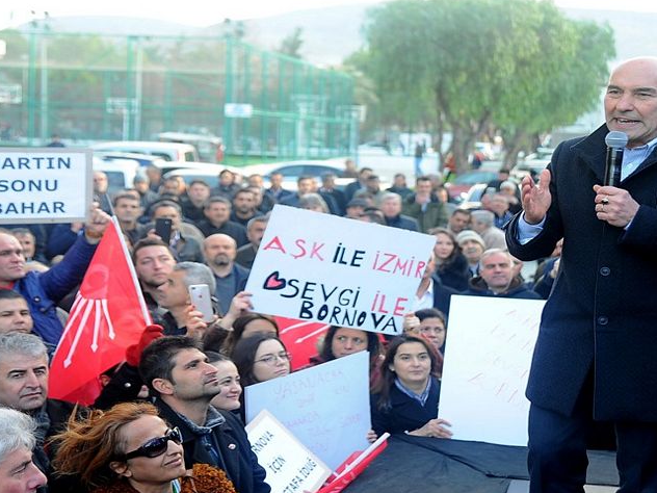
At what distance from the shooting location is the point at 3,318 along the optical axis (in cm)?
629

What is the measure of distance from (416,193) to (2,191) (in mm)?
10760

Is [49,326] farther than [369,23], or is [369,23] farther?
[369,23]

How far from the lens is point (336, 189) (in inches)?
806

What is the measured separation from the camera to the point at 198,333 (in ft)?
21.8

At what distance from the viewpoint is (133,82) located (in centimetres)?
3659

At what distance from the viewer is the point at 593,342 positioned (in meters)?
3.82

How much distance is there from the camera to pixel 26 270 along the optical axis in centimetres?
757

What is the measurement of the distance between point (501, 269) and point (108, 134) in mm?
28936

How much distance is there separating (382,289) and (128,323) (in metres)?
1.58

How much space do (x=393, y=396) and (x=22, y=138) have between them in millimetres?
30280

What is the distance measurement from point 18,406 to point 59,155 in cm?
324

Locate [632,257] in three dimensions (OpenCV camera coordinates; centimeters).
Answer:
(99, 4, 375)

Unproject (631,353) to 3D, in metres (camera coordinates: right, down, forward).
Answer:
(1.00, 0.35, 3.77)

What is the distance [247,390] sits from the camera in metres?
5.97

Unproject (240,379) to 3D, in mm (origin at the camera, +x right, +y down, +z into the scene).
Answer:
(-483, 729, 6336)

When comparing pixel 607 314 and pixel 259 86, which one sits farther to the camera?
pixel 259 86

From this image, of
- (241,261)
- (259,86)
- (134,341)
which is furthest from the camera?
(259,86)

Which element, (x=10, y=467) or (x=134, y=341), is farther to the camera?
(x=134, y=341)

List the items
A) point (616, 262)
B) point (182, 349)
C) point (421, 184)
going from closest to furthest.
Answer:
point (616, 262), point (182, 349), point (421, 184)

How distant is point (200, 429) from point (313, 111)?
128ft

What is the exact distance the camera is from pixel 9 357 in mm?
5399

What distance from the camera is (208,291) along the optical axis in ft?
23.6
